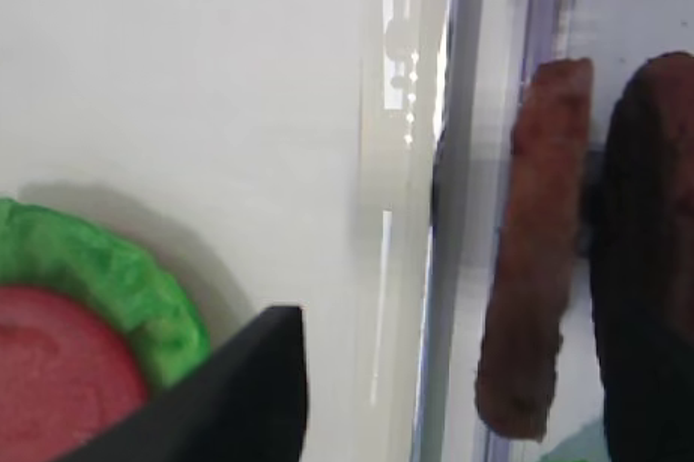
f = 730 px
Quick one: fingertip distance to the tomato slice?
Measured at the fingertips, my distance to the tomato slice is 139mm.

